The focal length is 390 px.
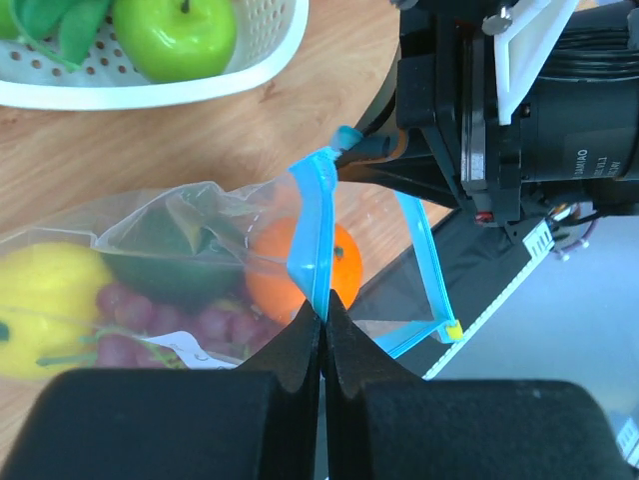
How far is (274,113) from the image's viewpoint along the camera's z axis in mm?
348

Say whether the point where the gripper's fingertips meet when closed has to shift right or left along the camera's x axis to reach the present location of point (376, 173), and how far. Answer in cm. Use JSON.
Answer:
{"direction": "right", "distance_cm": 2.6}

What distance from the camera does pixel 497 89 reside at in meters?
0.108

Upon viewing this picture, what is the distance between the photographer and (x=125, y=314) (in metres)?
0.268

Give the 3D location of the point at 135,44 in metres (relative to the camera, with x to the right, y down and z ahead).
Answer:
(-0.121, -0.125, 0.244)

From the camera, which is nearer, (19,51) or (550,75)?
(550,75)

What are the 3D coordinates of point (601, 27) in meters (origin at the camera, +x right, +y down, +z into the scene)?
(0.083, -0.065, 0.116)

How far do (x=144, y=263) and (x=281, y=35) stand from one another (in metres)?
0.190

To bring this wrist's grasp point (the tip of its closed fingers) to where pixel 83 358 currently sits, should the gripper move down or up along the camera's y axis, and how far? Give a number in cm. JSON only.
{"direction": "down", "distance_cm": 5.7}

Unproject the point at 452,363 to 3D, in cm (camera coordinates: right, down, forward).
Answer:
(14.5, 13.8, 44.4)

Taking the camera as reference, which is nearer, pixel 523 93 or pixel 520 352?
pixel 523 93

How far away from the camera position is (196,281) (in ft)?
0.949

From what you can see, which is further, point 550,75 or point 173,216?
point 173,216

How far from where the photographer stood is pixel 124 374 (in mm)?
33

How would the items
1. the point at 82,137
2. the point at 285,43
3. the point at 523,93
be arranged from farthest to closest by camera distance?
the point at 82,137 → the point at 285,43 → the point at 523,93

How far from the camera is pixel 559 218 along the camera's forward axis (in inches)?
20.07

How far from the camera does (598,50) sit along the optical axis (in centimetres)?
11.5

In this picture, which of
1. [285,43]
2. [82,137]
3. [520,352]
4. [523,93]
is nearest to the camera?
[523,93]

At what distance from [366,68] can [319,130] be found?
85 millimetres

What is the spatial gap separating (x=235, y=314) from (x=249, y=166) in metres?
0.133

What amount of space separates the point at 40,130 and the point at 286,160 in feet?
0.609

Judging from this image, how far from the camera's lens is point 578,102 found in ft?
0.386

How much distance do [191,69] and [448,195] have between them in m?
0.189

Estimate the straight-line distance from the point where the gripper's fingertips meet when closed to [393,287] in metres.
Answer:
0.271

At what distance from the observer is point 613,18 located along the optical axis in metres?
0.116

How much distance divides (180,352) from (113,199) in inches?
5.02

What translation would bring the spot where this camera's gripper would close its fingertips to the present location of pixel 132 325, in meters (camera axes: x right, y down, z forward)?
(-0.133, 0.036, 0.118)
